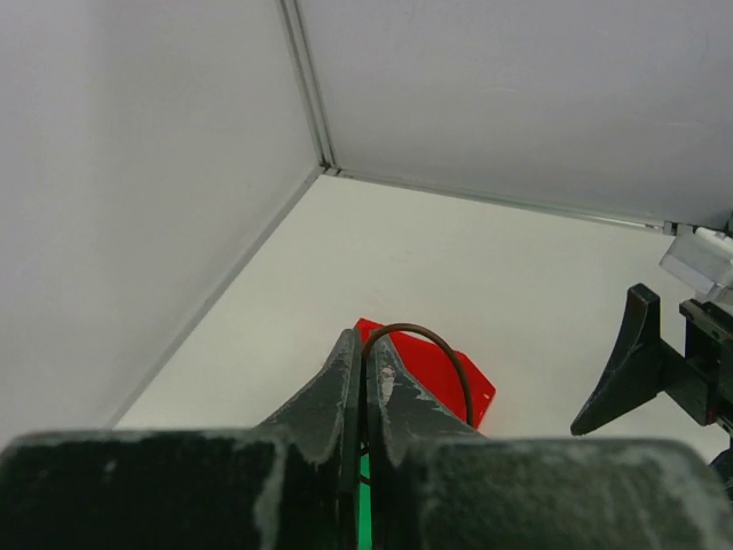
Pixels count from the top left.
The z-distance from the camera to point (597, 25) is 654 millimeters.
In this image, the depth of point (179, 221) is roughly 728 millimeters.
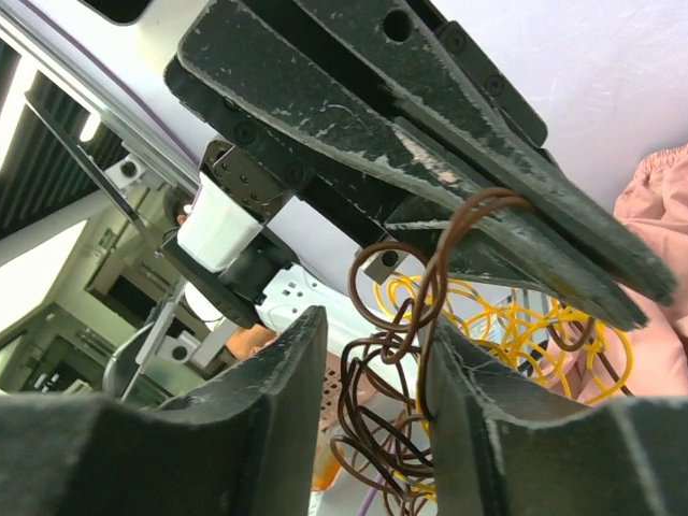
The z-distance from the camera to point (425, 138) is 104 millimeters.
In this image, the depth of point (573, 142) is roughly 586 millimeters.
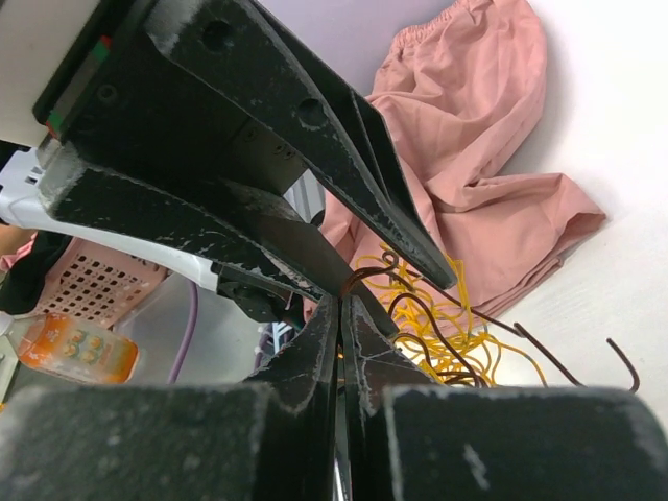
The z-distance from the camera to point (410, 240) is 150 millimeters.
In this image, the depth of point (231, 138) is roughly 151 millimeters.
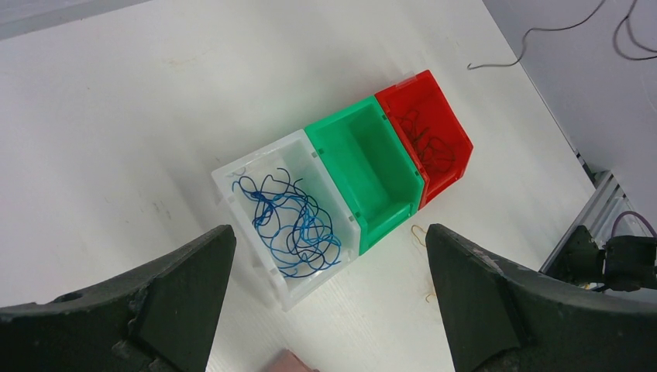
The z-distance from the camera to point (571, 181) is 738 millimeters.
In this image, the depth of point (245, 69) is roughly 474 millimeters.
